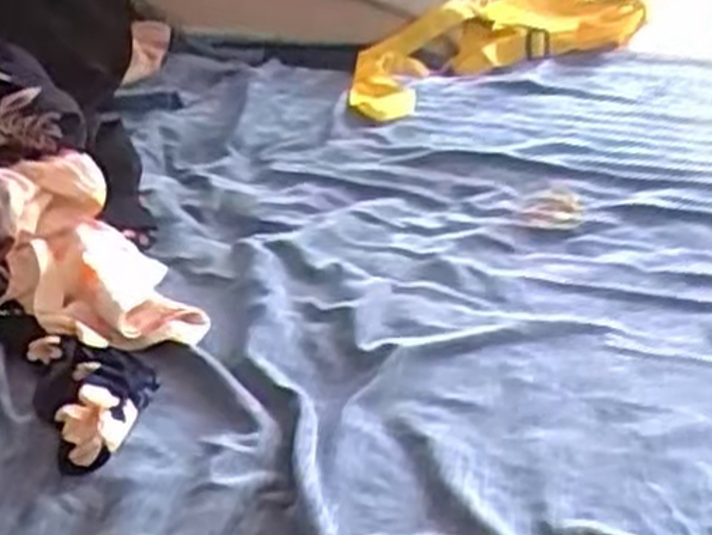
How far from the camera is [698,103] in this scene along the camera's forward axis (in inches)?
41.04

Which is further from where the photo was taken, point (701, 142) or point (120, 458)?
point (701, 142)

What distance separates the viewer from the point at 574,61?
1.14 metres

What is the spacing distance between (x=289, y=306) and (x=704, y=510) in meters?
0.29

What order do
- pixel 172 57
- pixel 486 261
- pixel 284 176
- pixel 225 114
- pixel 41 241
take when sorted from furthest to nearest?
pixel 172 57
pixel 225 114
pixel 284 176
pixel 486 261
pixel 41 241

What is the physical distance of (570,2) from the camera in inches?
49.71

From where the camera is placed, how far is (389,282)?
75.6 cm

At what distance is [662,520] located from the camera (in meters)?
0.54

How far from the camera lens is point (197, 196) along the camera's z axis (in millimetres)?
873

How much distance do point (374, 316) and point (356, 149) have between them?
267 mm

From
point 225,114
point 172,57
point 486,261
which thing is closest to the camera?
point 486,261

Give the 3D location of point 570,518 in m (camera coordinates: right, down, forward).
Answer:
(0.107, 0.126, 0.540)

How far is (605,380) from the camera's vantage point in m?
0.67

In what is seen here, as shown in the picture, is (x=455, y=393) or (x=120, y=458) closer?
(x=120, y=458)

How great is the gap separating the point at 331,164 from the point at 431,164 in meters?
0.09

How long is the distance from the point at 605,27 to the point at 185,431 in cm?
74.9

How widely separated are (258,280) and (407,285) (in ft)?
0.34

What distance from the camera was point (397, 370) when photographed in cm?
65.7

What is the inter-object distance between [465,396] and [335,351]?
0.09 meters

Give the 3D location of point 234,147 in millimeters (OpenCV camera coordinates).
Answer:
(-107, -104, 941)

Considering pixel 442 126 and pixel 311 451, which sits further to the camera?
pixel 442 126

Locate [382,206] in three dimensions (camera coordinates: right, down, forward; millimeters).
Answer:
(19, -47, 867)

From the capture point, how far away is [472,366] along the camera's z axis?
67.0cm
